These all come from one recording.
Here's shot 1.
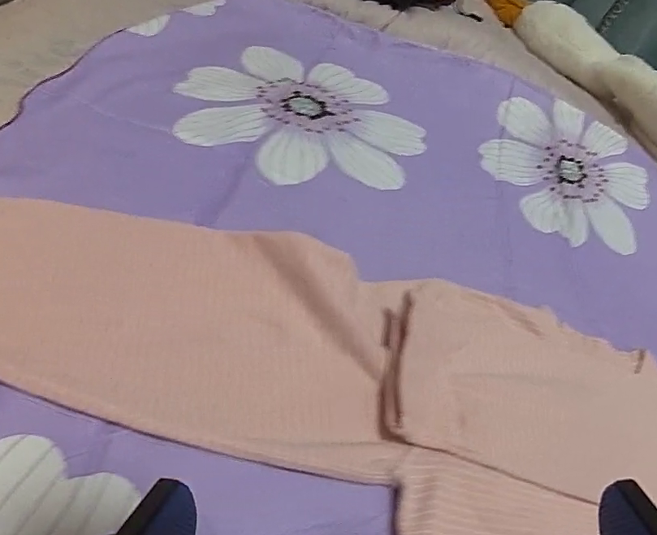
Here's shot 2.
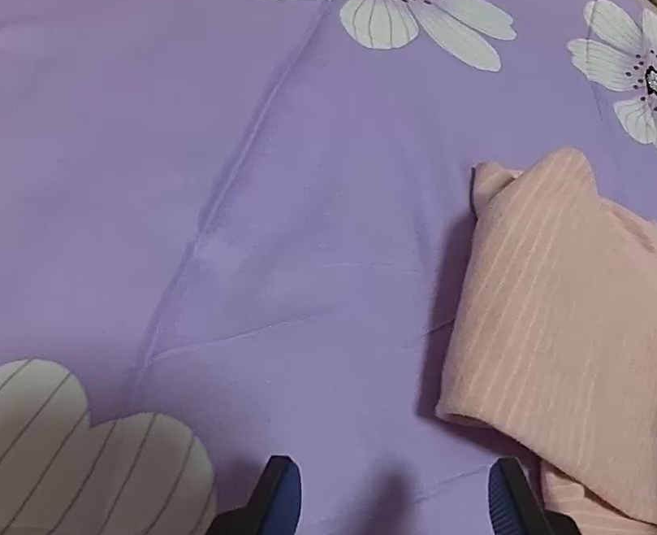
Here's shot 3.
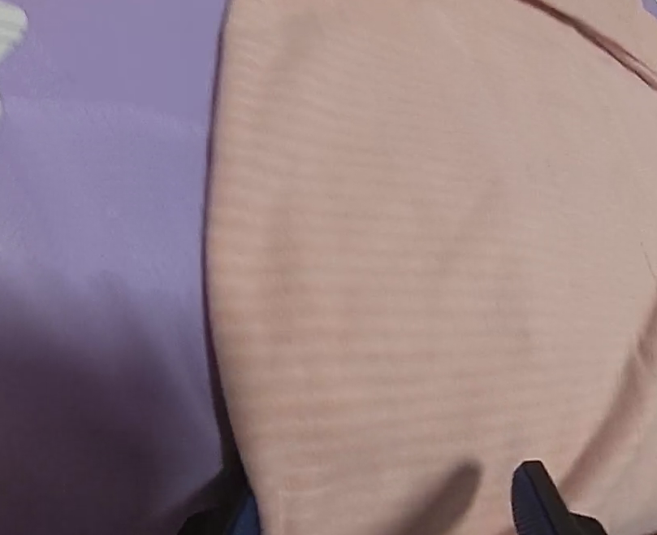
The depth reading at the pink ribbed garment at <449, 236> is 13.9 centimetres.
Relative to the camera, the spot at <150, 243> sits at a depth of 10.4 centimetres.
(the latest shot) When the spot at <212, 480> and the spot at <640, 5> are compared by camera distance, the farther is the spot at <640, 5>.
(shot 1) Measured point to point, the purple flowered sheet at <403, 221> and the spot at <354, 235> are 5.6 centimetres apart.
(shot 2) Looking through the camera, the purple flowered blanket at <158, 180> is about 18.2 centimetres away.
